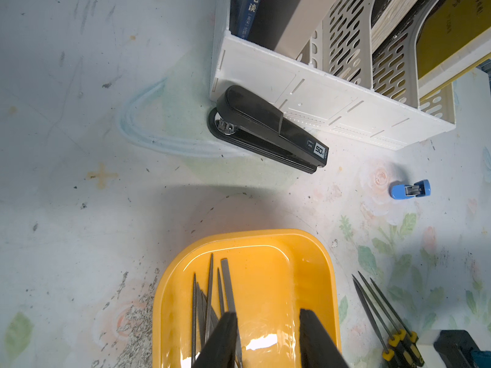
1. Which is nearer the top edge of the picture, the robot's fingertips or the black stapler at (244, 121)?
the black stapler at (244, 121)
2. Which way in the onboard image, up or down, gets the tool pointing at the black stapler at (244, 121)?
up
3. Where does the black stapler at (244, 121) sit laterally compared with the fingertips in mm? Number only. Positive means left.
24
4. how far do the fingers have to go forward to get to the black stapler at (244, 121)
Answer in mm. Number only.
154
